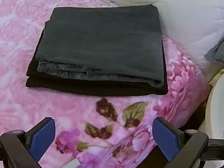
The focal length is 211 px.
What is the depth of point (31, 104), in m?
0.492
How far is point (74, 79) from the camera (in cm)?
48.6
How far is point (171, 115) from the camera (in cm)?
56.6
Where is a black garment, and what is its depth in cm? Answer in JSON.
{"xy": [96, 87], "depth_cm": 48.4}
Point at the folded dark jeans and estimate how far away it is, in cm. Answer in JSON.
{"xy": [102, 46], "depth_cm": 51.4}
